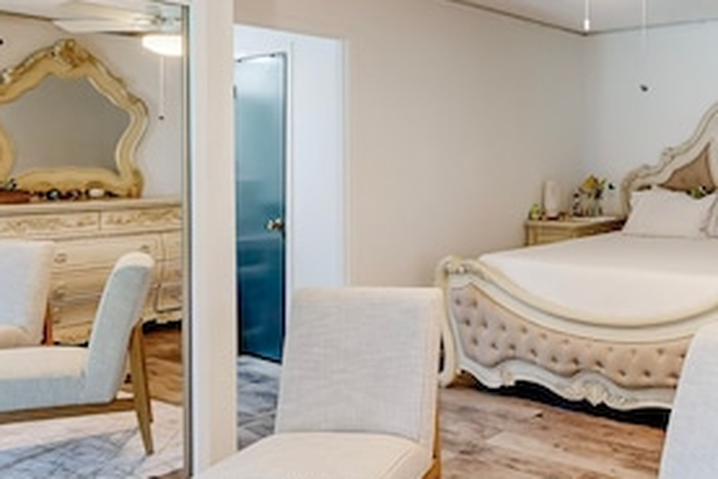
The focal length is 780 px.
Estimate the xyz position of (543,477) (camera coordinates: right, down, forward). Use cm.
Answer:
(78, 97, 325)

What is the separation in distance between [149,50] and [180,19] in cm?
18

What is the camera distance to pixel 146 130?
10.4 feet

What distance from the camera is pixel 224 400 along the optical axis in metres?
3.37

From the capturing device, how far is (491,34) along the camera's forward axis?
5256 millimetres

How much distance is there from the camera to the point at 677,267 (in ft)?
12.6

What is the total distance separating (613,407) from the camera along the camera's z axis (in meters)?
3.83

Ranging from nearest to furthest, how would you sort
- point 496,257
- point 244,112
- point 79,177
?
point 79,177
point 496,257
point 244,112

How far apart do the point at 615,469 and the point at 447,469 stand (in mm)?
710

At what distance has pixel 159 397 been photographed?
335 cm

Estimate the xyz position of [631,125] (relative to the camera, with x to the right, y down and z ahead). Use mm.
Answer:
(2208, -920, 5970)

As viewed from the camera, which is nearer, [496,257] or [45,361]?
[45,361]

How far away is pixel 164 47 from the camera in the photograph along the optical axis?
3148 millimetres

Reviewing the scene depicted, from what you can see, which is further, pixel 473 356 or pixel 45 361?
pixel 473 356

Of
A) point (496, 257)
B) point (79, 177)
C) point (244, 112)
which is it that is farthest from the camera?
point (244, 112)

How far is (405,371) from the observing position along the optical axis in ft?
8.80

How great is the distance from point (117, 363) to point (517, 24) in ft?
12.0

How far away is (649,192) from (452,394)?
7.50ft

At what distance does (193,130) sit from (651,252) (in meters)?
2.75

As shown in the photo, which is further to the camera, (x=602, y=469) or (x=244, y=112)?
(x=244, y=112)

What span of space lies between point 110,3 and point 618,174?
14.2 feet

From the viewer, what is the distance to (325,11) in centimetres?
421

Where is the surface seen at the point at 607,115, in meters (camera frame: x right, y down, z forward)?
(2.06, -1.02, 6.11)
